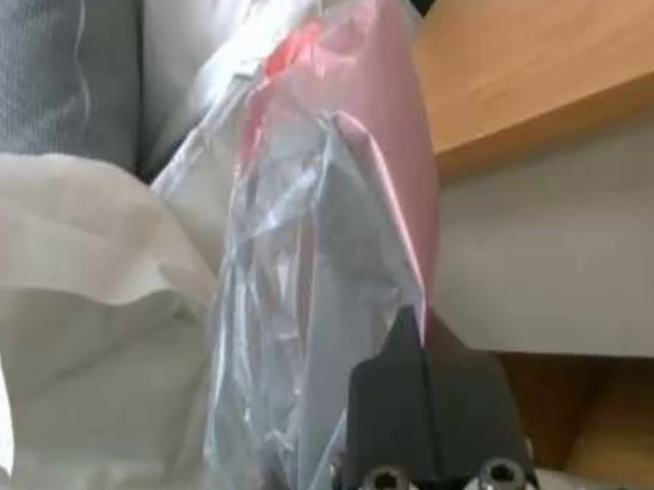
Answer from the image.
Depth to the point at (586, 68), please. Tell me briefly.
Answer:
Somewhere near 28.0 centimetres.
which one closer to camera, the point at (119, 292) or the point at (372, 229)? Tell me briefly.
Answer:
Should be the point at (372, 229).
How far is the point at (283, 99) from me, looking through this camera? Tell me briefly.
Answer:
Roughly 16.4 centimetres from the viewpoint.
